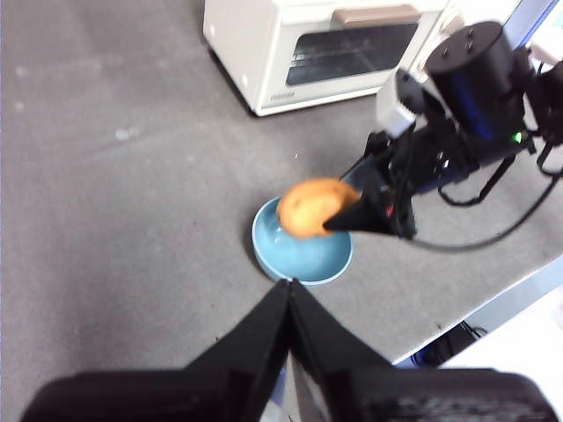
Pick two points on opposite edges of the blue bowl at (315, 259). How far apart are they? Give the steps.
Real size ~ 11.5 cm
Edges: (253, 227), (341, 272)
Size in pixels = sqrt((341 - 253)**2 + (272 - 227)**2) = 99 px
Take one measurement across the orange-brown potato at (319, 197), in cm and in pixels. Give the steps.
Real size ~ 7.9 cm
Edges: (290, 234), (335, 178)
Size in pixels = sqrt((335 - 290)**2 + (234 - 178)**2) = 72 px
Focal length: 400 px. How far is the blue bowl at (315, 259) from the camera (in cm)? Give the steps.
Depth = focal length * real size / size in pixels = 400 * 11.5 / 99 = 46.5 cm
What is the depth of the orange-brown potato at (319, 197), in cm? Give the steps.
Depth = focal length * real size / size in pixels = 400 * 7.9 / 72 = 43.9 cm
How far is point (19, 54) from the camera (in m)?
0.590
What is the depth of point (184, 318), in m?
0.434
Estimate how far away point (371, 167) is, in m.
0.404
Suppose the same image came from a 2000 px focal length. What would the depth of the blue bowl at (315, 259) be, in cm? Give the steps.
Depth = focal length * real size / size in pixels = 2000 * 11.5 / 99 = 232.3 cm
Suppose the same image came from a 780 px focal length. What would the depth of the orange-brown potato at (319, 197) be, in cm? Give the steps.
Depth = focal length * real size / size in pixels = 780 * 7.9 / 72 = 85.6 cm
